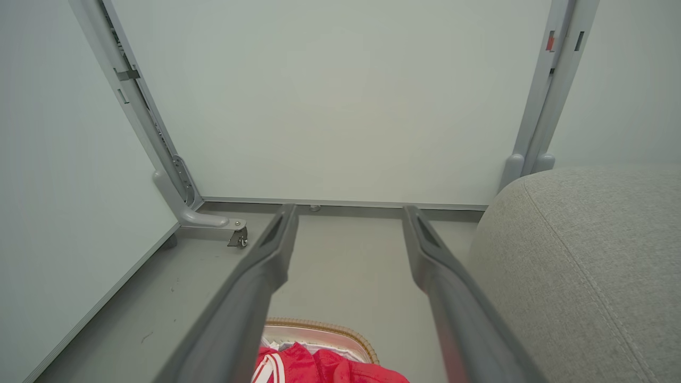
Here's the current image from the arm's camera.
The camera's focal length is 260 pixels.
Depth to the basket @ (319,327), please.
about 0.387 m
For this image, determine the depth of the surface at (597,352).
about 0.191 m
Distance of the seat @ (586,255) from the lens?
about 0.241 m
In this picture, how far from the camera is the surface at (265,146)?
about 0.687 m
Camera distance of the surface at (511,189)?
about 0.381 m
